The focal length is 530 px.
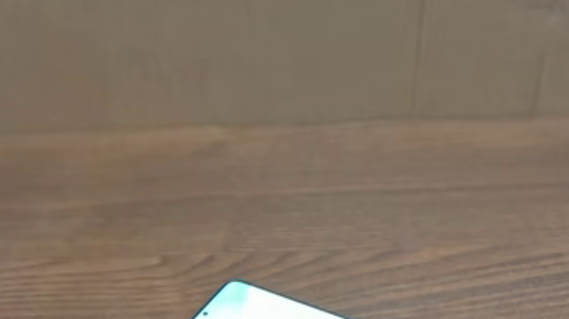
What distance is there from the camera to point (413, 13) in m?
0.57

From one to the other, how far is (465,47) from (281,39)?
0.20 m

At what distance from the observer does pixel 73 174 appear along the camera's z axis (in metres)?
0.52

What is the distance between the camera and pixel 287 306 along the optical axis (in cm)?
32.3

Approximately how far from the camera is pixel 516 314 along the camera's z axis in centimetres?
32.8

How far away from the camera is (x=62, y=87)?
59.9 centimetres

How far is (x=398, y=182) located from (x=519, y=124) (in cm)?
20.3

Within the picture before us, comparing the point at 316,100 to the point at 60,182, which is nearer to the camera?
the point at 60,182

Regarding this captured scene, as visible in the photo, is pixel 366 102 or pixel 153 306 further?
pixel 366 102

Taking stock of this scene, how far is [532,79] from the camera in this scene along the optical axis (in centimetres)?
60.5

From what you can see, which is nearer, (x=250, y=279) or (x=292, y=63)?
(x=250, y=279)

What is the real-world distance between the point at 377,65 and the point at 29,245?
0.40m

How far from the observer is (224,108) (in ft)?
2.01

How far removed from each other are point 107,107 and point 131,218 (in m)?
0.21

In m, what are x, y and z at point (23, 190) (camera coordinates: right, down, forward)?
(-0.245, 0.030, 0.494)

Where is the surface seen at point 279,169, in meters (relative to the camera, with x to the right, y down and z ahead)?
(-0.004, 0.011, 0.514)

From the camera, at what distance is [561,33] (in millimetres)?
583

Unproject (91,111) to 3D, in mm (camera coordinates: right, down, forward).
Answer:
(-222, -54, 612)

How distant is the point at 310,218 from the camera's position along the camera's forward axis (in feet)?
1.43

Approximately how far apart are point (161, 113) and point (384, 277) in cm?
35.4

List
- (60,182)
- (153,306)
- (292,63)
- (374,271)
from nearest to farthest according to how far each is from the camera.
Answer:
(153,306)
(374,271)
(60,182)
(292,63)

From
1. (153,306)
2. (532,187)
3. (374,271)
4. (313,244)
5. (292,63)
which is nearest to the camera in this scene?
(153,306)

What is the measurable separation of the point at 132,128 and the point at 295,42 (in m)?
0.21
